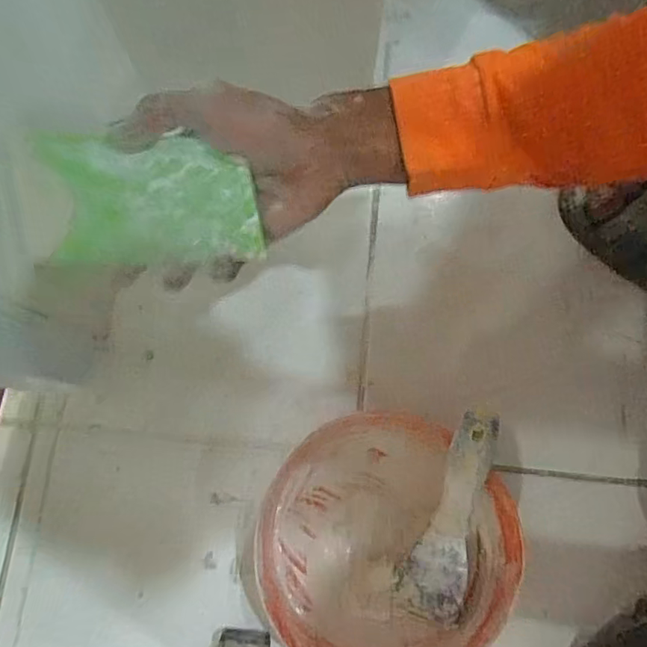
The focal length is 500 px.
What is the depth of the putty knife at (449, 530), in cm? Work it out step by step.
Edges: (470, 410), (428, 620)
Real size parallel to the image plane ≈ 17.0 cm
Size in pixels = √((470 - 428)² + (620 - 410)²) = 214 px
Distance from the camera = focal length · real size / size in pixels = 500 · 17.0 / 214 = 39.7 cm
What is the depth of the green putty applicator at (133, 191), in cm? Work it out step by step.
Edges: (54, 251), (264, 250)
Real size parallel to the image plane ≈ 13.4 cm
Size in pixels = √((264 - 54)² + (251 - 250)²) = 210 px
Distance from the camera = focal length · real size / size in pixels = 500 · 13.4 / 210 = 31.9 cm
